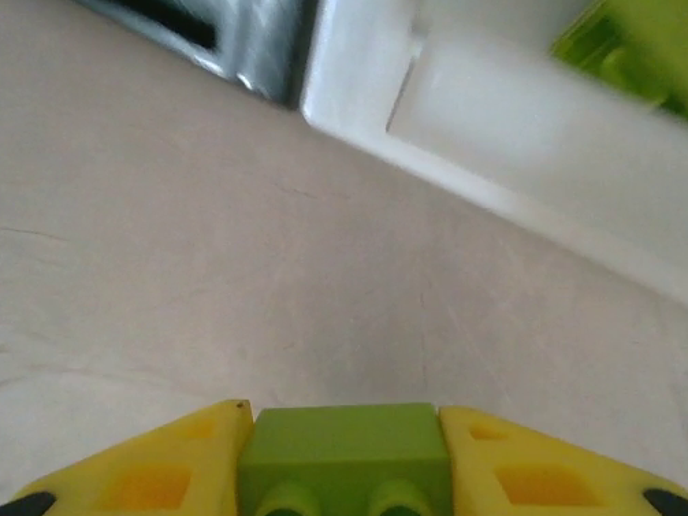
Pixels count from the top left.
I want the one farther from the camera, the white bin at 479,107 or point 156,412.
point 156,412
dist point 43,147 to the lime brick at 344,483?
11.1 centimeters
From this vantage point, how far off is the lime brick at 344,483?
7.6 centimeters
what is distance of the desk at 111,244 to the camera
13.2 centimeters
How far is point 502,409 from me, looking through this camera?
12.8 centimeters
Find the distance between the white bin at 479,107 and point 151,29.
6.0 centimeters
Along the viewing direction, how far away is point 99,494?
6.4 centimeters
